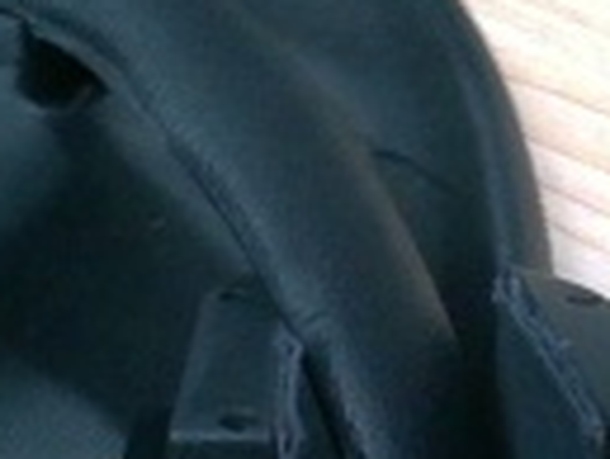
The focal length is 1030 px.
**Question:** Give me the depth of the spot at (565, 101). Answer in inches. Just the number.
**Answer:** 7.0

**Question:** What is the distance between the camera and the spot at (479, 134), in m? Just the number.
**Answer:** 0.155

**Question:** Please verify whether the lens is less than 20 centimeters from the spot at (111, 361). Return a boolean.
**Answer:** True

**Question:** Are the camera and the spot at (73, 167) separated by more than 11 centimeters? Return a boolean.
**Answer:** True

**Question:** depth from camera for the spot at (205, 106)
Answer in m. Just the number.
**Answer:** 0.092

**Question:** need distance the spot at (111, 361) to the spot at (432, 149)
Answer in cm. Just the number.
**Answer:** 5.6

